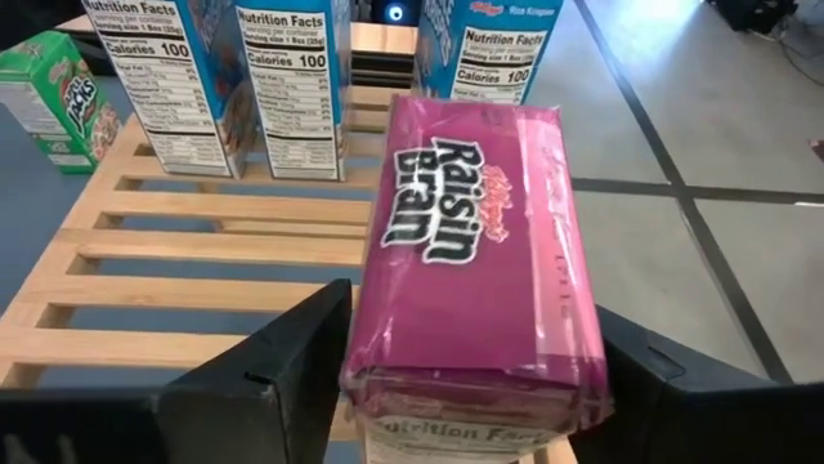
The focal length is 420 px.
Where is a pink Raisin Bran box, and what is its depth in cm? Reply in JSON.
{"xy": [473, 378], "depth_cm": 6.6}
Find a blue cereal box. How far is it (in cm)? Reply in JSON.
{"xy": [170, 39], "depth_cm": 17.2}
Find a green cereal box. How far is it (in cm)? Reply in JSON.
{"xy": [53, 97], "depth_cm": 38.6}
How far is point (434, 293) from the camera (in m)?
0.073
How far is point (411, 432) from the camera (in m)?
0.083
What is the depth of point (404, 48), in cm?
62.7
